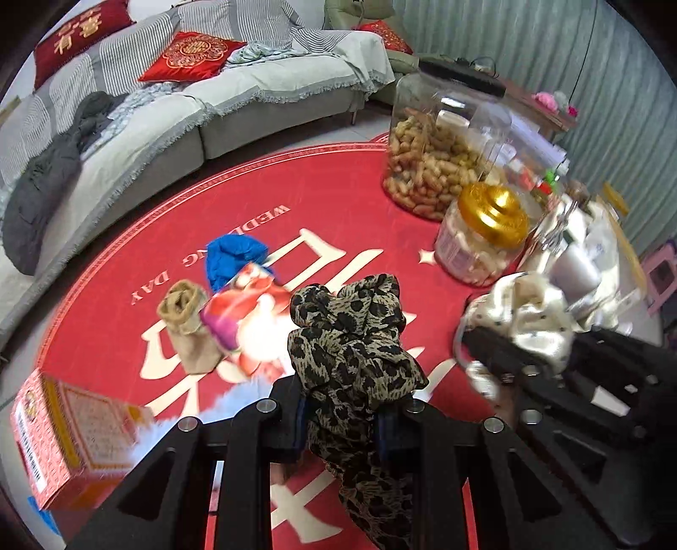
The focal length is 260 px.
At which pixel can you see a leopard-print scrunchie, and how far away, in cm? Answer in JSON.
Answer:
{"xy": [353, 360], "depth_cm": 8.2}

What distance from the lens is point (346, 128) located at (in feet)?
4.232

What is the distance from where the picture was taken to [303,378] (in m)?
0.085

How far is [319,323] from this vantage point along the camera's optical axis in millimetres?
93

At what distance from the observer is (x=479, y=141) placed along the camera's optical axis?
0.245 m

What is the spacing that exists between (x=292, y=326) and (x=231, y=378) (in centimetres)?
12.1

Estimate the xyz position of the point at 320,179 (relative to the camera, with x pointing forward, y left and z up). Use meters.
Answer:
(0.379, 0.031, 0.171)

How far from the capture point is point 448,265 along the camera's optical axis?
0.287 m

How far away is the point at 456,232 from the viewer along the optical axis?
26.1 cm

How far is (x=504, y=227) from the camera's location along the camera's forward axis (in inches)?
8.64

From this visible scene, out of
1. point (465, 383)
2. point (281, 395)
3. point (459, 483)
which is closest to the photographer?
point (459, 483)

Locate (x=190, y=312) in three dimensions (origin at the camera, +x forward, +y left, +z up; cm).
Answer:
(19.1, 12.5, -1.9)

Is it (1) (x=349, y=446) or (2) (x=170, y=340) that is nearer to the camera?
(1) (x=349, y=446)

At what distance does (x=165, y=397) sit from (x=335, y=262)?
242 millimetres

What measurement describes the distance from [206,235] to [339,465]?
1.059 ft

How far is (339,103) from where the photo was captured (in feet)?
3.521

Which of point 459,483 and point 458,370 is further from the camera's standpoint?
point 458,370

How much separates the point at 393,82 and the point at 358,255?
138.8 centimetres
